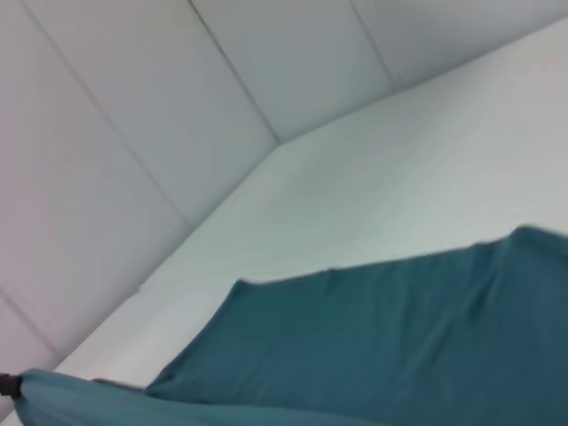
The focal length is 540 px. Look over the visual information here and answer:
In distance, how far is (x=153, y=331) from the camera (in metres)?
0.852

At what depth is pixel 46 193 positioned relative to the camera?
1.036 metres

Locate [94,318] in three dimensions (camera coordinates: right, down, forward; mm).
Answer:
(-384, 204, 1071)

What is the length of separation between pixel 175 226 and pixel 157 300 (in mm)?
298

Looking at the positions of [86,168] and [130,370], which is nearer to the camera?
[130,370]

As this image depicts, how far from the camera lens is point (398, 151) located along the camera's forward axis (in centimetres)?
90.1

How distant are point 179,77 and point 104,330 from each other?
24.68 inches

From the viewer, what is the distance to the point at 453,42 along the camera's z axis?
1103 mm

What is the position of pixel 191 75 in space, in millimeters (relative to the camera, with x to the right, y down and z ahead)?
(-241, -344, 1332)

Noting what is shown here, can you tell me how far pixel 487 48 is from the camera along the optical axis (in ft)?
3.523

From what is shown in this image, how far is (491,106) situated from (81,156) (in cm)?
77.8

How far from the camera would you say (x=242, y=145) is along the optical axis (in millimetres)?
1414

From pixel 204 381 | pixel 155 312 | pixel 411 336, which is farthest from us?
pixel 155 312

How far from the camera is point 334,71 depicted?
127.9 centimetres

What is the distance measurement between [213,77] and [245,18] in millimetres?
167

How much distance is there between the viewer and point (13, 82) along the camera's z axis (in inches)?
40.00

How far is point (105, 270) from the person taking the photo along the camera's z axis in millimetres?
1101

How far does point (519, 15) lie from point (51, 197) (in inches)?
37.44

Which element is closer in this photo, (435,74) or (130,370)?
(130,370)

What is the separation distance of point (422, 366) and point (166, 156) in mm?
943

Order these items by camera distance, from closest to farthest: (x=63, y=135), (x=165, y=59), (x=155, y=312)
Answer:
(x=155, y=312)
(x=63, y=135)
(x=165, y=59)

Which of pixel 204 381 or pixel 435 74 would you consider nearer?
pixel 204 381

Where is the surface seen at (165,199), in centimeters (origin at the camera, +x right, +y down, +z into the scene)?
(-28.2, -3.6, 123.1)
